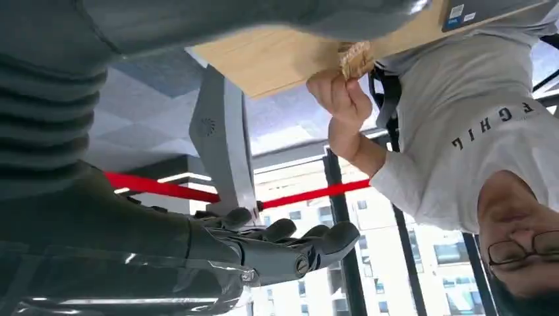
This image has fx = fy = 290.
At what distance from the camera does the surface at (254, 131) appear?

2577 millimetres

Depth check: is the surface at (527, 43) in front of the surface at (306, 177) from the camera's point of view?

yes

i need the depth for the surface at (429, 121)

772 millimetres

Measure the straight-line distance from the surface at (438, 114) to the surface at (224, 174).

807 millimetres

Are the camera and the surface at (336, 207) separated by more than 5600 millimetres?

no

